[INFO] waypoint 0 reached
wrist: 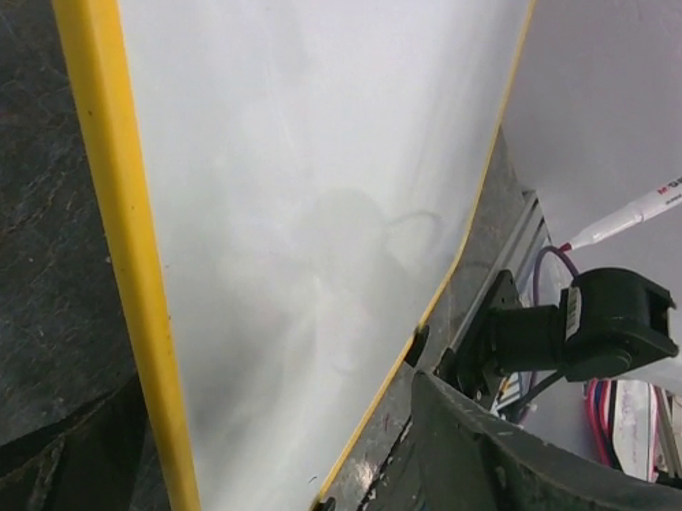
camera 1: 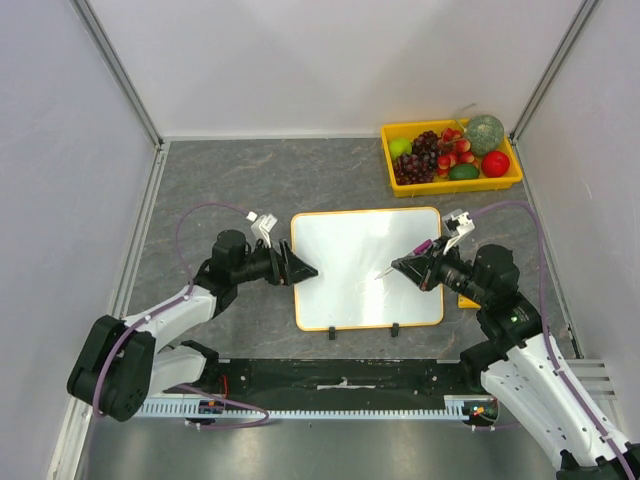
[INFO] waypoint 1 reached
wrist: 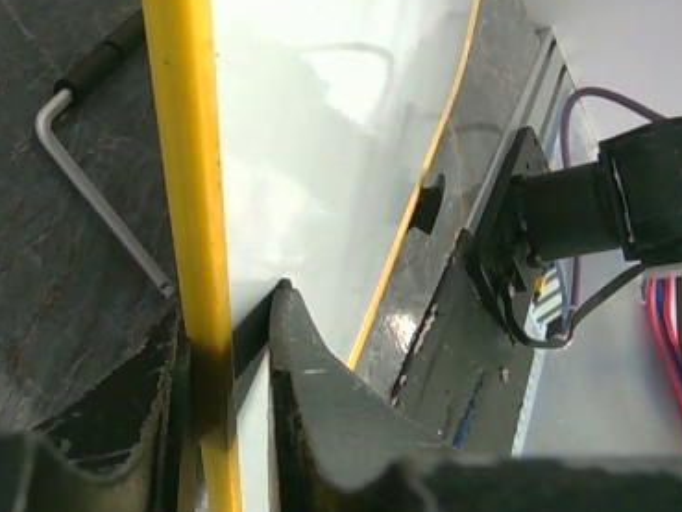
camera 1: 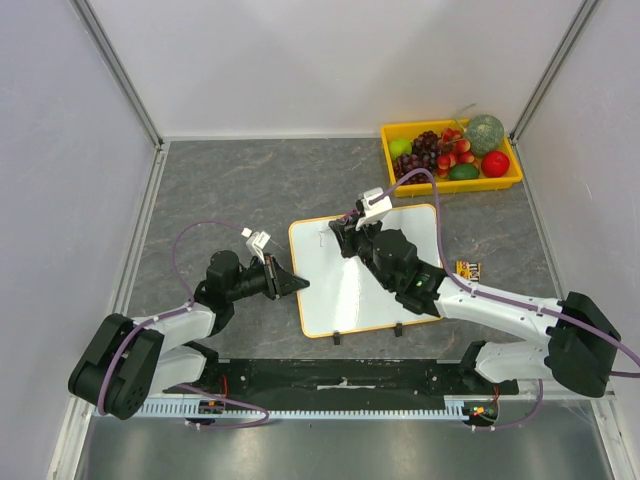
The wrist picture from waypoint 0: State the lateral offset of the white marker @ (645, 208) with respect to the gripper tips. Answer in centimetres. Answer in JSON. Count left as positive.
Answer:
{"left_cm": -15.4}
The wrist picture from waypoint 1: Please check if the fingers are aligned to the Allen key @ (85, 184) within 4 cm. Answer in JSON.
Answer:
{"answer": false}
